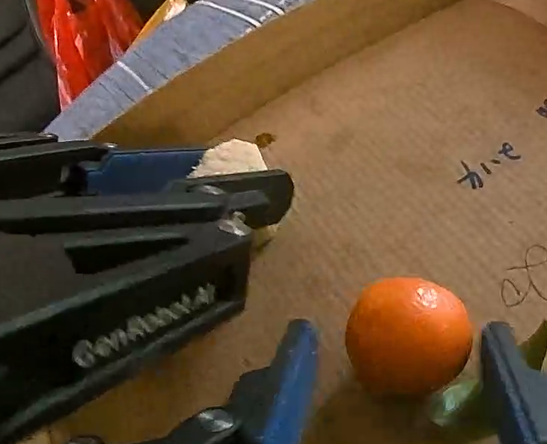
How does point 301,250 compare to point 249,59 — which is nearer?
point 301,250

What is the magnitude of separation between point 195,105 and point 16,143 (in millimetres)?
96

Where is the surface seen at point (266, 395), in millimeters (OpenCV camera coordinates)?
(-3, 34, 89)

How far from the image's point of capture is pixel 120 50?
893 millimetres

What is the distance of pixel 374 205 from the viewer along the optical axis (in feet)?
0.55

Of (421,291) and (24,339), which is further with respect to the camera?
(421,291)

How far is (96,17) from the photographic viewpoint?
0.83 meters

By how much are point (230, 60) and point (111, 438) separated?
16.9 cm

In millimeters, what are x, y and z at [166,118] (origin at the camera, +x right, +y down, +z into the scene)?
(-53, -48, 213)

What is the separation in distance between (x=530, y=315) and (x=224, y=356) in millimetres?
103

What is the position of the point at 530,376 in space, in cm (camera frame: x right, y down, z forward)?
(5.2, 3.4, 8.2)

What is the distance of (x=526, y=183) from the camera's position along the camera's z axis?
149 millimetres

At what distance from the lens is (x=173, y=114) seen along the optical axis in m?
0.21

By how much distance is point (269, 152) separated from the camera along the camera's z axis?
0.668 feet

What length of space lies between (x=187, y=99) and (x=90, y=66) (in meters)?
0.79

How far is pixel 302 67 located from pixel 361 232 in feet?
0.33

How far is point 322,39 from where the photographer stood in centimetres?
21.6

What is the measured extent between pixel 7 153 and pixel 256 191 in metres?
0.08

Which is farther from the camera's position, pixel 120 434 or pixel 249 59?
pixel 249 59

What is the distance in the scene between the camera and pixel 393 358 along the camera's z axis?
10.9cm

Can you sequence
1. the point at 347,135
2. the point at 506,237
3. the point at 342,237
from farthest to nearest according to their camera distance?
the point at 347,135
the point at 342,237
the point at 506,237

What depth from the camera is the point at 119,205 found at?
9.4cm

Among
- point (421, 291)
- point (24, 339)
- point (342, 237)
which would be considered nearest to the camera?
point (24, 339)
